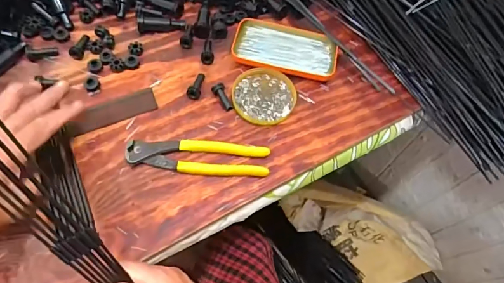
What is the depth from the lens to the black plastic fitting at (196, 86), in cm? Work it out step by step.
Opposite edges: (200, 73), (193, 100)
True size across the line of sight ≈ 3.6 cm
Size in pixels = √((200 - 193)² + (100 - 73)²) = 28 px
Focal length ≈ 360 px
Depth = focal length × true size / size in pixels = 360 × 3.6 / 28 = 46.3 cm
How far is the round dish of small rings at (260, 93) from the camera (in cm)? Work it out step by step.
Opposite edges: (231, 96), (297, 96)
True size across the line of sight ≈ 8.7 cm
Size in pixels = 297 - 231 = 66 px
Depth = focal length × true size / size in pixels = 360 × 8.7 / 66 = 47.5 cm
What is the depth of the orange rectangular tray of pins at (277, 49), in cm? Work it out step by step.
Opposite edges: (233, 38), (336, 62)
True size across the line of sight ≈ 15.0 cm
Size in pixels = √((336 - 233)² + (62 - 38)²) = 106 px
Depth = focal length × true size / size in pixels = 360 × 15.0 / 106 = 50.9 cm
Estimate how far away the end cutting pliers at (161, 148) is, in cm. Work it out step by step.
Opposite edges: (126, 146), (269, 154)
True size across the line of sight ≈ 16.8 cm
Size in pixels = √((269 - 126)² + (154 - 146)²) = 143 px
Depth = focal length × true size / size in pixels = 360 × 16.8 / 143 = 42.3 cm
